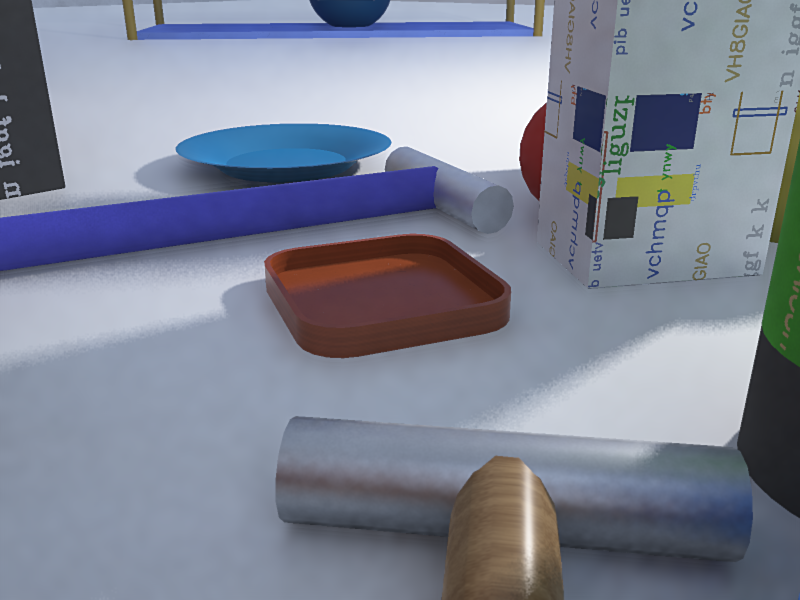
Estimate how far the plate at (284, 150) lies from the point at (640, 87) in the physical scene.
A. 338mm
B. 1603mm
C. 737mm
A.
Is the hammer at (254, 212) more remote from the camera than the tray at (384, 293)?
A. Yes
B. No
A.
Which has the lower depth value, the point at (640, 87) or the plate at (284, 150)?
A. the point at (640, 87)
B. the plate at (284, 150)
A.
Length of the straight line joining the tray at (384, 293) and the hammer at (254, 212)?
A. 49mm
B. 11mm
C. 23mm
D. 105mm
D.
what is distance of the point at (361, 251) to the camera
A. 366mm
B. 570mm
A.
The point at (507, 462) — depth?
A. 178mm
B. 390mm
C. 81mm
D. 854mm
A.
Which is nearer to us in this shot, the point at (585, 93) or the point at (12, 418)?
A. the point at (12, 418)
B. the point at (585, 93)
A.
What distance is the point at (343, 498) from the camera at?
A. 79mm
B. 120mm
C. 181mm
C.
